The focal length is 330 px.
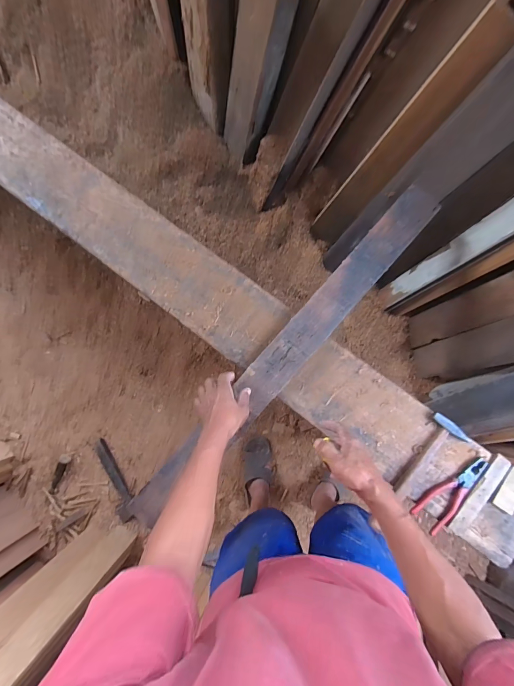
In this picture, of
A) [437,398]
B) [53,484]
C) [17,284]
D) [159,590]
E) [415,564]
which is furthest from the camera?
[17,284]

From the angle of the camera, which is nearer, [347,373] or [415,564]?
[415,564]

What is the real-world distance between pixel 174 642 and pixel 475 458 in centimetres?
68.0

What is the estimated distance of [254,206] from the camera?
4.220 ft

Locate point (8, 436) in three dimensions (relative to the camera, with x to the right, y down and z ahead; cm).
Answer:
(-102.8, 39.6, 145.3)

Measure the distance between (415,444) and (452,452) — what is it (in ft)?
0.276

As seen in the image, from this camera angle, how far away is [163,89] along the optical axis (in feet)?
3.822

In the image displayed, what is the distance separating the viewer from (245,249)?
4.030 ft

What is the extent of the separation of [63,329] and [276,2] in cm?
138.6

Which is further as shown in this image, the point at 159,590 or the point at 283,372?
the point at 283,372

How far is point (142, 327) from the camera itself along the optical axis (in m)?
1.476

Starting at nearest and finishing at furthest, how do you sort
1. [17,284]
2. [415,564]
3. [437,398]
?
[415,564]
[437,398]
[17,284]

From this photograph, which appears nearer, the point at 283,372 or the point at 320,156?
the point at 283,372

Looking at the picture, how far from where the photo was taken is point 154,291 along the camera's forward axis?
825 mm

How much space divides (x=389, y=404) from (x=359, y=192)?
665mm

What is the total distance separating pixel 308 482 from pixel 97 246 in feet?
3.562

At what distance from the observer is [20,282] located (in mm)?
1665

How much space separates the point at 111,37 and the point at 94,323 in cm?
103.2

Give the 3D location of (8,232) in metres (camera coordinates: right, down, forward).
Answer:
(-1.140, -0.502, 1.655)

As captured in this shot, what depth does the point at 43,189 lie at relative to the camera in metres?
0.898

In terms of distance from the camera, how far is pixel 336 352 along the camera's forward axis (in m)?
0.756

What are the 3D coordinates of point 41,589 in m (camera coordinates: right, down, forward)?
(-0.650, 0.754, 1.032)

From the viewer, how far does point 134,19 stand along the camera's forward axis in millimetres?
1161
